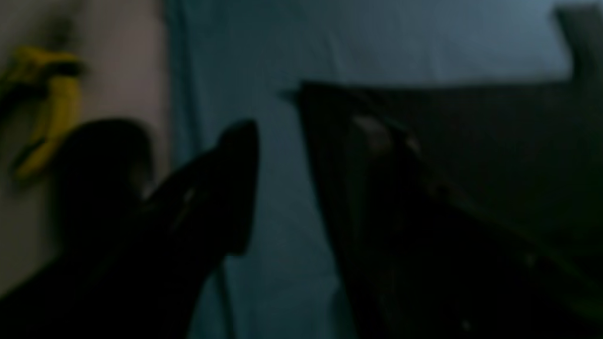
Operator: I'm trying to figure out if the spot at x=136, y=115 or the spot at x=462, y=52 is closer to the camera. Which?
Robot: spot at x=136, y=115
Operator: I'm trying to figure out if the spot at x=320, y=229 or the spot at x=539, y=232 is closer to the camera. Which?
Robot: spot at x=320, y=229
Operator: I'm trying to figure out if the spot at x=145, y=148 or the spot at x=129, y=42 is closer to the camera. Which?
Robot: spot at x=145, y=148
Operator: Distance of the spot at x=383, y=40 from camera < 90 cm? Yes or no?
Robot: Yes.
